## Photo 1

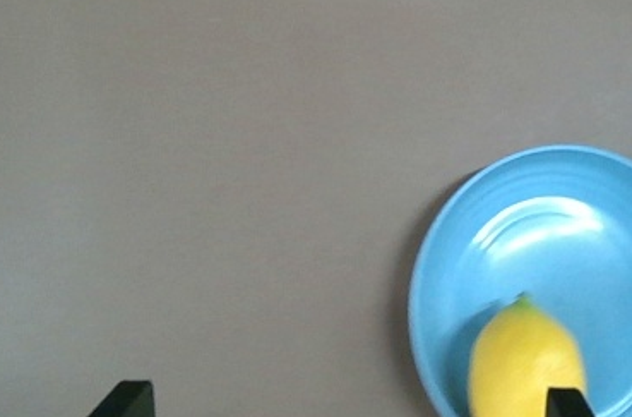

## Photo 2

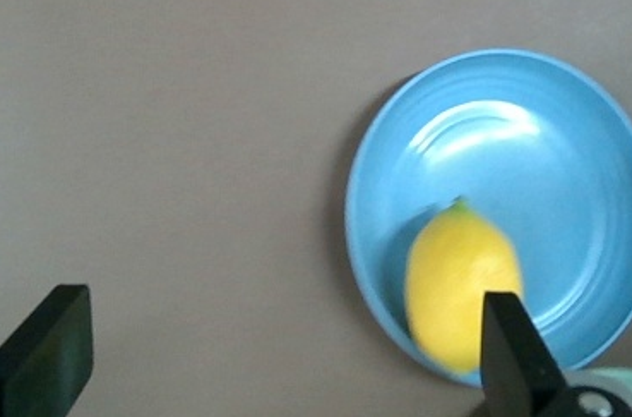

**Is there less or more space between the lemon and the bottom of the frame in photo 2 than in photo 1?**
More.

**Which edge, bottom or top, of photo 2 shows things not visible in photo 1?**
Bottom.

